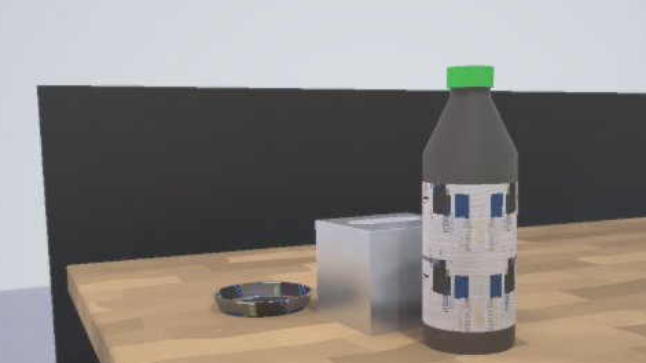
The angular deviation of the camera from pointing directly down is 86 degrees.
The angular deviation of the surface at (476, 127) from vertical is 27 degrees.
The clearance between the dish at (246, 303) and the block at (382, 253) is 13 mm.
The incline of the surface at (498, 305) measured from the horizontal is 90 degrees.
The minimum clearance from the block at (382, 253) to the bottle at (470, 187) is 17 mm.
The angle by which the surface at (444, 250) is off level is 90 degrees.
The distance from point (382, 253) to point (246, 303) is 122 mm.
